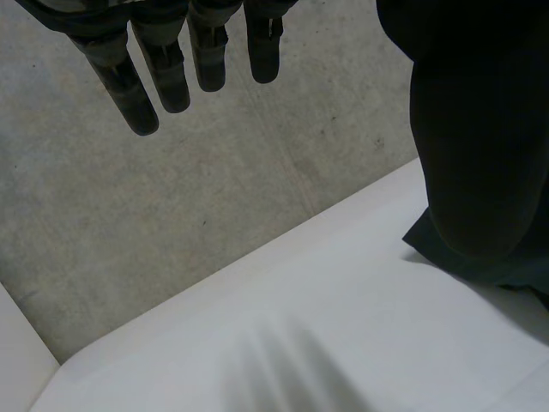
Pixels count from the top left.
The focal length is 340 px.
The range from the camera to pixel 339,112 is 73 cm.
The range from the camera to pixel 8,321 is 55 cm.
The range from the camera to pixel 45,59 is 59 cm.
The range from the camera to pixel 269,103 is 69 cm.
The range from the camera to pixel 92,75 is 61 cm.
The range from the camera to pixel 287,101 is 70 cm.
